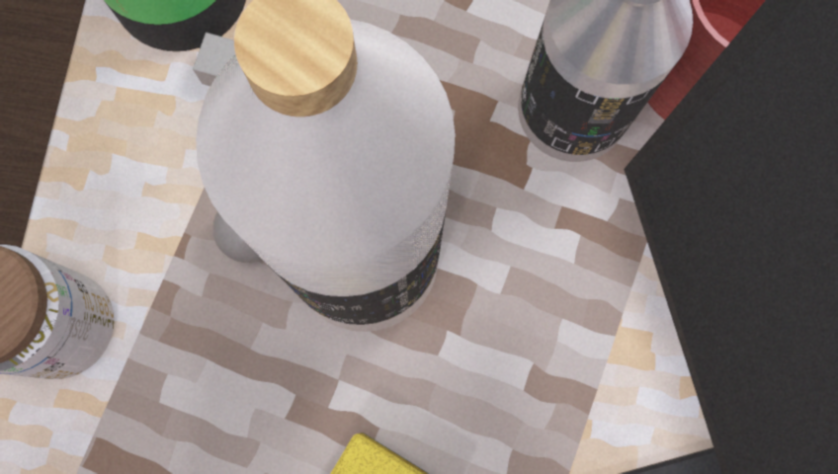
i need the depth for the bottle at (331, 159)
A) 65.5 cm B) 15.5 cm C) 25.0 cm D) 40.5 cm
C) 25.0 cm

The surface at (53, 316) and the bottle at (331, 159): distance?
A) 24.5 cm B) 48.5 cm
A) 24.5 cm

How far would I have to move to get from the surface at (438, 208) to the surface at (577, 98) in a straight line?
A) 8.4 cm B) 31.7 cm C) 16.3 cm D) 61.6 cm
C) 16.3 cm

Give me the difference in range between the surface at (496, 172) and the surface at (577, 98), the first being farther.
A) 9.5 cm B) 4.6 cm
A) 9.5 cm

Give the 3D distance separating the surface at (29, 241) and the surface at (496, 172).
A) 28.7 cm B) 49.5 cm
A) 28.7 cm

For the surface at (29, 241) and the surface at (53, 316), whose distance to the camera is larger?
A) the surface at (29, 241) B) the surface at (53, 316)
A) the surface at (29, 241)

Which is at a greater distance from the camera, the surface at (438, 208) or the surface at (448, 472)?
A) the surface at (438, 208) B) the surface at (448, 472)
B) the surface at (448, 472)

